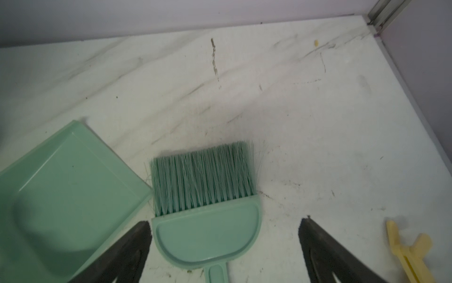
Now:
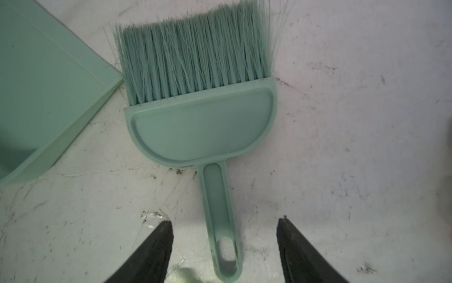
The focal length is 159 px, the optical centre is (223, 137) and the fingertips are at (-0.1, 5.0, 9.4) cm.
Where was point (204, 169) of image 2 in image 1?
[209, 269]
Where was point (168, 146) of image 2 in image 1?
[183, 249]
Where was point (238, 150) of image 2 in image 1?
[235, 252]
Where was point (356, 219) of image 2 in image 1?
out of view
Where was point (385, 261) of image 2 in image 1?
out of view
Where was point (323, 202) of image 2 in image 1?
out of view
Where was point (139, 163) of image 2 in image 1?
[158, 263]
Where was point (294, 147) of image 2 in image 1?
[276, 248]
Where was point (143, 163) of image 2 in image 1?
[161, 263]
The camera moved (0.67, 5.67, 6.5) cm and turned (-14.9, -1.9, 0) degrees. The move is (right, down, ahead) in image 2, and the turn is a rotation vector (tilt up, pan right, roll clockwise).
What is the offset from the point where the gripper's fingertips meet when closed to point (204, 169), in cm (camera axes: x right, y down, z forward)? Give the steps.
In image 1: (209, 269)
Lens distortion: small, but non-square pixels can throw off triangulation
Depth by eye ≈ 12.7 cm
Right of the camera ≈ -1.5 cm
Down from the camera ≈ 2.4 cm
From the fingertips = (right, down, depth) - fingertips = (-1.5, 2.4, 12.7) - (-0.1, 5.0, 9.4) = (-1.4, -2.6, 3.3) cm
Would the fingertips close on that exact spot? no
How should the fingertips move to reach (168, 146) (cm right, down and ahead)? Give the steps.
In image 1: (183, 249)
Lens distortion: small, but non-square pixels can throw off triangulation
Depth by eye ≈ 13.0 cm
Right of the camera = (x - centre x) · depth / focal length = (168 - 223) · 13.0 / 159 = -4.5 cm
Down from the camera = (y - centre y) · depth / focal length = (146 - 137) · 13.0 / 159 = 0.7 cm
From the fingertips = (right, down, depth) - fingertips = (-4.5, 0.7, 13.0) - (-0.1, 5.0, 9.4) = (-4.4, -4.3, 3.6) cm
Would the fingertips close on that exact spot? no
